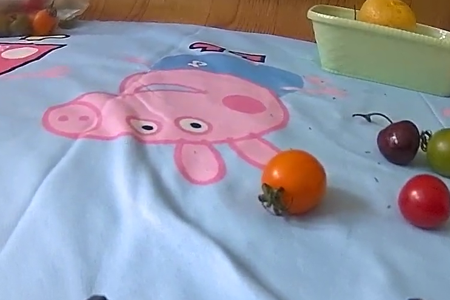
In the picture, is moving to the red tomato located at (424, 196) from the centre a move towards or away from the right edge? Answer: towards
In the camera's image, would moving the orange tomato located at (293, 177) straight to the left head it toward the red tomato located at (424, 196)? Answer: no
